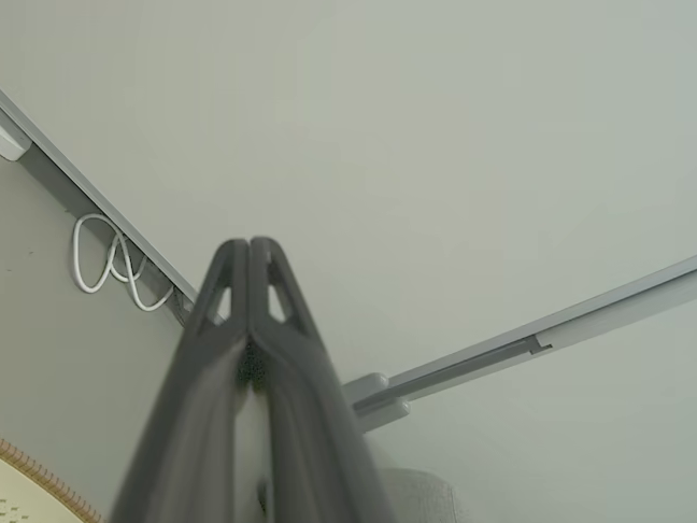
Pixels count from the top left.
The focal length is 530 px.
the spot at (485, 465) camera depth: 1125mm
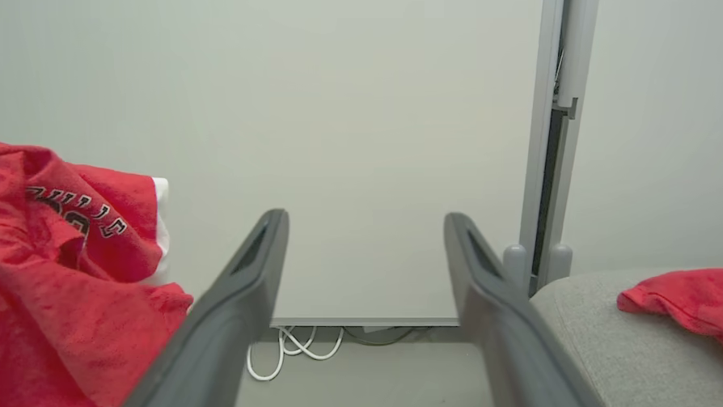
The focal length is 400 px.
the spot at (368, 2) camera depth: 589mm
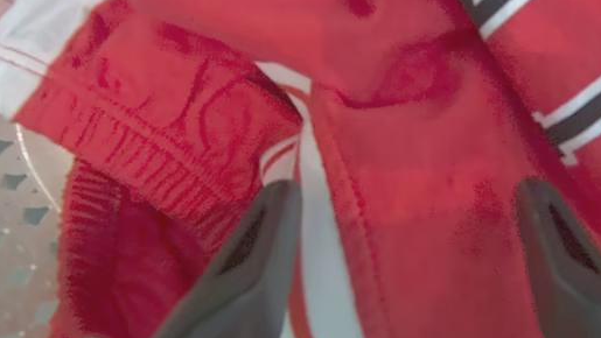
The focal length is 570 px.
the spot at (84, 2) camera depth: 159mm
